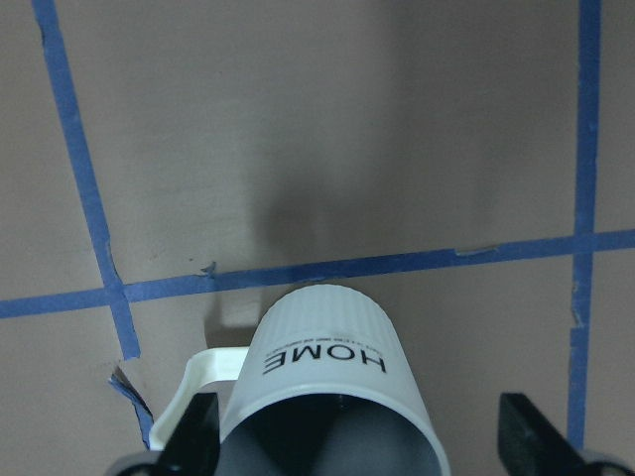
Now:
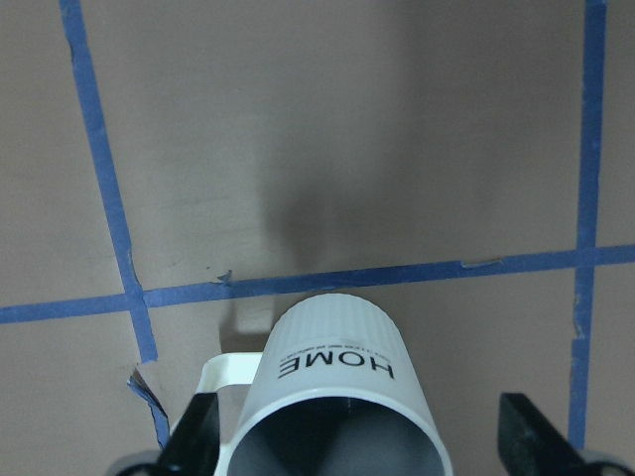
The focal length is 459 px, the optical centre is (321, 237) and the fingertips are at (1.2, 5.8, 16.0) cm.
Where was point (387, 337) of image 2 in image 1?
[379, 329]
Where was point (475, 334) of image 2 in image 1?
[470, 325]
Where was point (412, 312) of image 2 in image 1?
[404, 302]
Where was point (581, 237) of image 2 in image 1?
[579, 223]
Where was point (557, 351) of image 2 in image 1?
[555, 340]
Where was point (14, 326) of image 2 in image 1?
out of view
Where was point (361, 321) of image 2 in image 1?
[352, 313]
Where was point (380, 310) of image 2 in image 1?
[372, 301]
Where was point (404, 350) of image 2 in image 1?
[397, 342]
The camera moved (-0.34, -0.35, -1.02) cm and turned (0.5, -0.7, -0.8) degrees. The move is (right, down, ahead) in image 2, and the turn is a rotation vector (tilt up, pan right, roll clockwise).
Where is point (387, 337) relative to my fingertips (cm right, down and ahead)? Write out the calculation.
Same point in image 1: (379, 329)
Lens distortion: small
Without the rotation = (379, 329) rotated by (-0.5, 0.7, 0.8) degrees = (383, 334)
Disparity in x = 383 − 387 = -4 px, too small to triangulate
Depth ≈ 20.4 cm
Right of the camera = (x − centre x) × depth / focal length = (387 − 321) × 20.4 / 459 = 2.9 cm
Down from the camera = (y − centre y) × depth / focal length = (337 − 237) × 20.4 / 459 = 4.4 cm
From the fingertips = (right, down, depth) − fingertips = (2.9, 4.4, 20.4) − (1.2, 5.8, 16.0) = (1.7, -1.4, 4.4) cm
Between the fingers? no
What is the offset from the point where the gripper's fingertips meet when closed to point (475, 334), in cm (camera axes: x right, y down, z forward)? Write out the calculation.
Same point in image 1: (470, 325)
Lens distortion: small
Without the rotation = (470, 325) rotated by (-0.5, 0.7, 0.8) degrees = (475, 332)
Disparity in y = 332 − 334 = -2 px, too small to triangulate
Depth ≈ 25.5 cm
Right of the camera = (x − centre x) × depth / focal length = (475 − 321) × 25.5 / 459 = 8.6 cm
Down from the camera = (y − centre y) × depth / focal length = (334 − 237) × 25.5 / 459 = 5.4 cm
From the fingertips = (right, down, depth) − fingertips = (8.6, 5.4, 25.5) − (1.2, 5.8, 16.0) = (7.4, -0.4, 9.5) cm
Between the fingers? no
